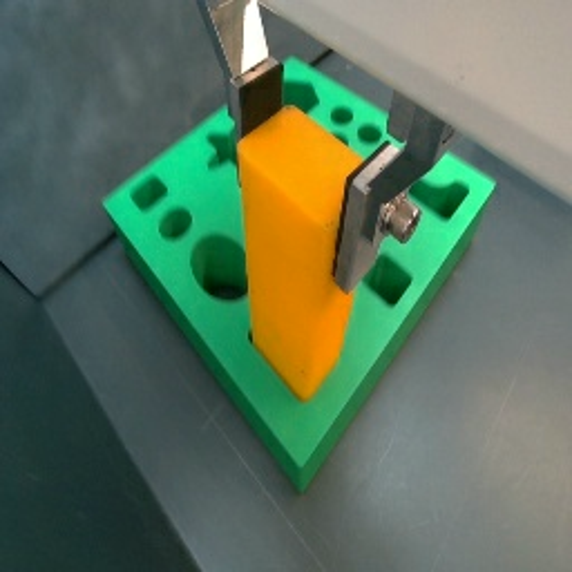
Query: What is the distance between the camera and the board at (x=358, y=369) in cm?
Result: Around 21.2 cm
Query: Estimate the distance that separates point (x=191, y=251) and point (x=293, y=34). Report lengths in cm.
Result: Around 28.8 cm
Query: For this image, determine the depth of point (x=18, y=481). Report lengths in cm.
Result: Around 15.4 cm
